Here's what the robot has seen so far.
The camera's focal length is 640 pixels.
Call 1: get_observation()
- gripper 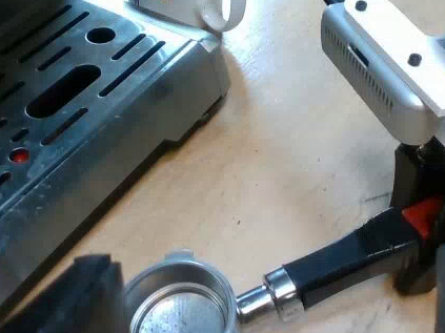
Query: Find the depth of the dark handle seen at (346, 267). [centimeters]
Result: Approx. 31.4 cm.
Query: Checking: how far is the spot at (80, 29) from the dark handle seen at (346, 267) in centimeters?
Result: Approx. 24.4 cm.
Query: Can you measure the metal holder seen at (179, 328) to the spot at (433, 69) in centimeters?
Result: Approx. 17.2 cm.
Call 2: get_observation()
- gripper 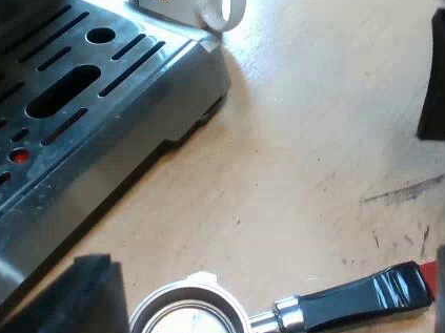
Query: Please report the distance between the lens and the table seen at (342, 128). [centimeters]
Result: Approx. 45.4 cm.
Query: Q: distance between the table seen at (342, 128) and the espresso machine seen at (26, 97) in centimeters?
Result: Approx. 21.2 cm.
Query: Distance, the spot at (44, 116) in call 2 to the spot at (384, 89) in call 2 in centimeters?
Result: Approx. 25.1 cm.
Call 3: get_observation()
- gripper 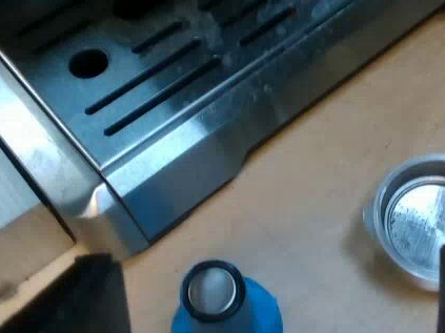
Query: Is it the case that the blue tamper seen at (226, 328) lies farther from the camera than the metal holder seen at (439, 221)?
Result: No.
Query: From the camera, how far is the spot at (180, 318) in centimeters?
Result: Approx. 29.2 cm.
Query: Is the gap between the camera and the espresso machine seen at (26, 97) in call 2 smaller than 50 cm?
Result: Yes.
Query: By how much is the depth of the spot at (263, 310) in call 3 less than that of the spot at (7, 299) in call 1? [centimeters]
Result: 7.2 cm.
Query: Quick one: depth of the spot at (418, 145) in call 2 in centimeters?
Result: Approx. 44.1 cm.
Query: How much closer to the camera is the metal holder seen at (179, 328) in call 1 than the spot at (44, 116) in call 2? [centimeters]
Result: 7.1 cm.
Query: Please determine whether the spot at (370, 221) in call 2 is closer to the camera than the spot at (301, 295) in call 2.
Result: No.
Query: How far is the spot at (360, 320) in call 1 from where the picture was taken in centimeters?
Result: Approx. 34.7 cm.
